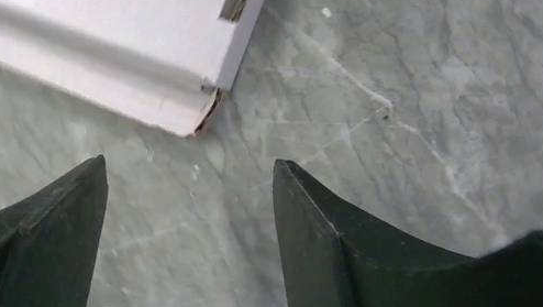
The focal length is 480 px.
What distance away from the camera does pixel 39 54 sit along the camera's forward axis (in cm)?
19.8

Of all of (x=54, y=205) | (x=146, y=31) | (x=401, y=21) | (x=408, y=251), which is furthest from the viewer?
(x=401, y=21)

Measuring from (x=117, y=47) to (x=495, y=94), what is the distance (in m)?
0.152

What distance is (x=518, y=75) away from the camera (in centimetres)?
20.2

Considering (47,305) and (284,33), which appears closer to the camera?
(47,305)

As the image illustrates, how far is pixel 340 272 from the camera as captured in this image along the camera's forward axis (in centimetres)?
8.1

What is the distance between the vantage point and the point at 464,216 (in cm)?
21.0

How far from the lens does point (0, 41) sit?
0.199 meters

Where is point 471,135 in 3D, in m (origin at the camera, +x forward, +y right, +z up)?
(0.205, 0.080, 0.008)

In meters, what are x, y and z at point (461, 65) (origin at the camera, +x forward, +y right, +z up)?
(0.202, 0.076, 0.036)

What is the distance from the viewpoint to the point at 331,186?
209 mm

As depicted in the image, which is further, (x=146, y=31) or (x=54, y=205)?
(x=146, y=31)

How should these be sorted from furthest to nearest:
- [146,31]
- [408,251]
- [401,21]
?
[401,21] → [146,31] → [408,251]

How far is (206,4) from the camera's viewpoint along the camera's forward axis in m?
0.173

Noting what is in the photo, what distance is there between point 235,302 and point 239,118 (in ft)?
0.268

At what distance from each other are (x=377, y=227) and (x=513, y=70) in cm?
13.8

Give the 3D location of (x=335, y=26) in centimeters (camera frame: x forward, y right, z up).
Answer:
(20.1, 2.6, 5.3)

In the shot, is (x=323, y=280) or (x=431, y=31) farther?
(x=431, y=31)

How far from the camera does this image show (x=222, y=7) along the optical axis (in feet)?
0.569

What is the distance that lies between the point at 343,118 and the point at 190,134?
6.4 centimetres

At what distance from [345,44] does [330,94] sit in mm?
21

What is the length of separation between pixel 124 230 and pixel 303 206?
0.133 m

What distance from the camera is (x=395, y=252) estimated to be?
8.0cm
